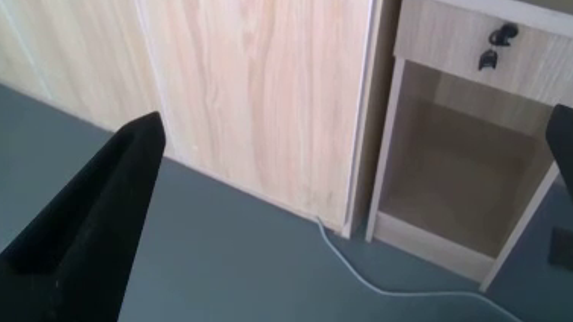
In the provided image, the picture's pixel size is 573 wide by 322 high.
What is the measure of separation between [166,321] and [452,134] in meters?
0.706

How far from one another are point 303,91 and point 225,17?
165 mm

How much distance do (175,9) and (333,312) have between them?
0.619 metres

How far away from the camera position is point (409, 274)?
3.294 ft

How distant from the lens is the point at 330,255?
1.030m

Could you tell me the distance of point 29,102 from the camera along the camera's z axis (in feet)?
4.161

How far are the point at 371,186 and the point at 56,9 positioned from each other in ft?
2.239

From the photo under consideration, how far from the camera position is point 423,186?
3.311ft

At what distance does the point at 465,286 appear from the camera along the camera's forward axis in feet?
3.228

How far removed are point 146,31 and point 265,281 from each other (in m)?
0.525

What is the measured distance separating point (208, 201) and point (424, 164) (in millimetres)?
475

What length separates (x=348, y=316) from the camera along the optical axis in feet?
3.134

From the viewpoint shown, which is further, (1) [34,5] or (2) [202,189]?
(2) [202,189]

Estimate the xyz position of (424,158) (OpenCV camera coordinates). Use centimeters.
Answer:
(29.6, -0.3, 104.9)

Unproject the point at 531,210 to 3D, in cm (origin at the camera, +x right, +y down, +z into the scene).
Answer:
(39.2, 8.0, 78.0)

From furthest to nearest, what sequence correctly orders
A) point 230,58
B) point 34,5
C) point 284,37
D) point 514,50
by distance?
point 34,5 > point 230,58 > point 284,37 > point 514,50

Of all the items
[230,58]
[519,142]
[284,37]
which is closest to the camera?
[284,37]

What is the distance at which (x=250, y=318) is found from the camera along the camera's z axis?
955 millimetres

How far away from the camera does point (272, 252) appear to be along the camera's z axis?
3.400 ft

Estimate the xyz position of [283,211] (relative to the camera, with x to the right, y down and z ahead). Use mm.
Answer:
(-5, 113, 1093)

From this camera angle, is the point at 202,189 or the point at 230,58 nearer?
the point at 230,58

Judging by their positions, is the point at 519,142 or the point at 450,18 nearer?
the point at 450,18

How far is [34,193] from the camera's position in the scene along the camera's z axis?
1113 millimetres
